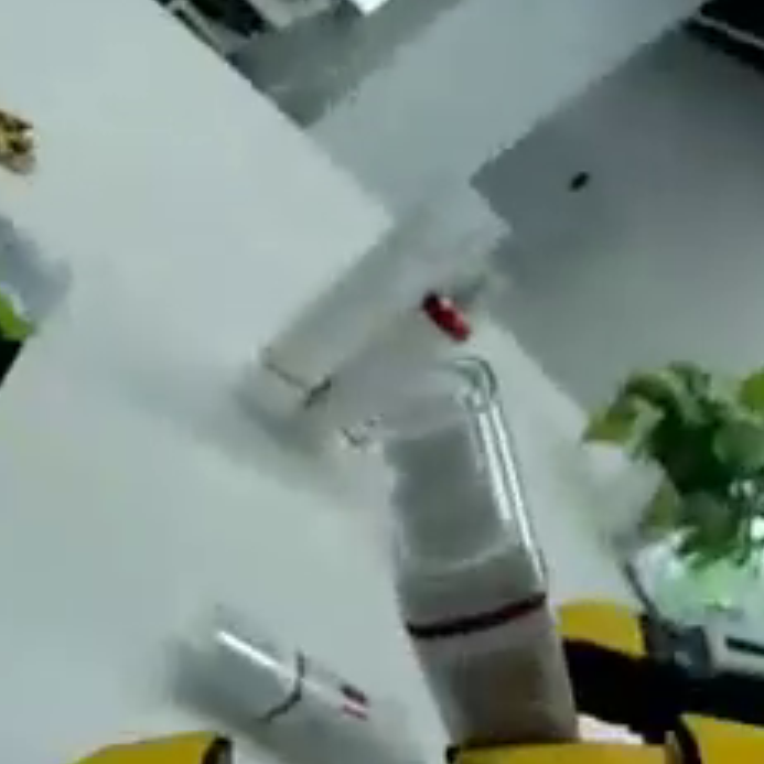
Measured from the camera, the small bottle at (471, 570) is 0.118m away.
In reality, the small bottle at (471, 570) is 0.024m wide.
